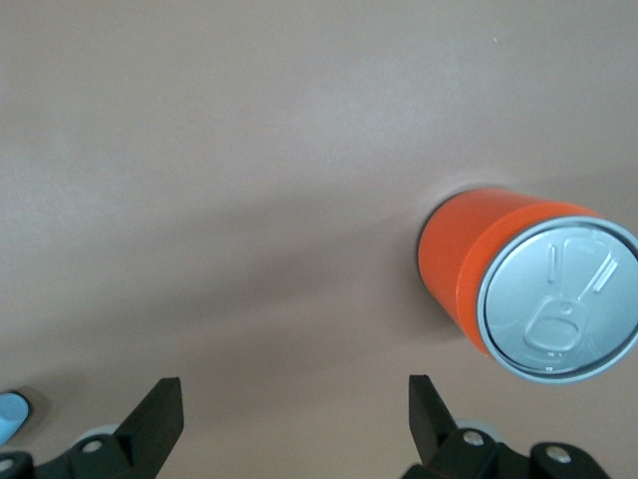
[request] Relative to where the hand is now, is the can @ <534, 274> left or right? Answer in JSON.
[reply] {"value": "right"}
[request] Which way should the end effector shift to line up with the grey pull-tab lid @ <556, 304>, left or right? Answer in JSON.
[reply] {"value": "right"}
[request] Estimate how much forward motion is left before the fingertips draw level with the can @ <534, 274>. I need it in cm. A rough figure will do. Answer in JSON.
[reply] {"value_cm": 19}
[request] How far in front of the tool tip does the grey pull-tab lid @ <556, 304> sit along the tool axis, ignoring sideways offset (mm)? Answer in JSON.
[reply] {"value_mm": 192}
